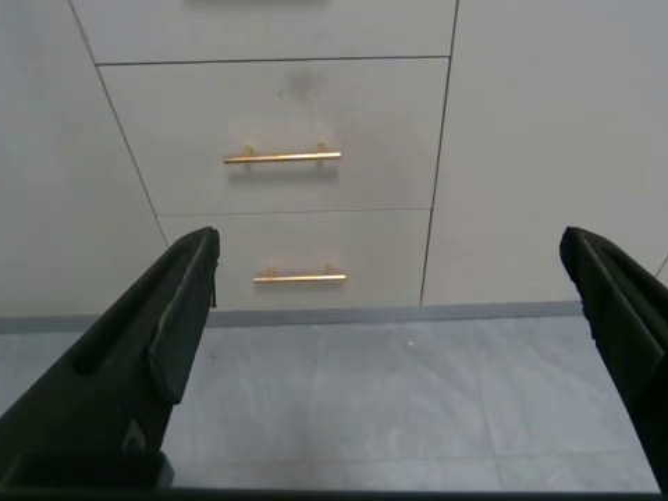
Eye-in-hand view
<question>Tell me how far it is between pixel (96, 49) and pixel (361, 173). (in mm) Leave out the unit.</question>
<answer>370</answer>
<question>Seen from the camera, which is farther off, pixel (475, 244) or pixel (361, 173)?</question>
<answer>pixel (475, 244)</answer>
<question>Hey, which is nearer the camera, pixel (96, 49) or pixel (312, 230)?</question>
<answer>pixel (96, 49)</answer>
<question>If you stretched a string from pixel (472, 394) straight to pixel (358, 205), how long would it be, in mm? Leave out the unit.</question>
<answer>401</answer>
<question>Which object has the greater depth, pixel (359, 183) or pixel (472, 394)?</question>
<answer>pixel (472, 394)</answer>
<question>How far are pixel (475, 244) and pixel (312, 230) from each other, in mm? Leave out the unit.</question>
<answer>291</answer>
<question>does pixel (358, 205) exceed 500 millimetres in distance from the camera
True or false?</question>
<answer>True</answer>
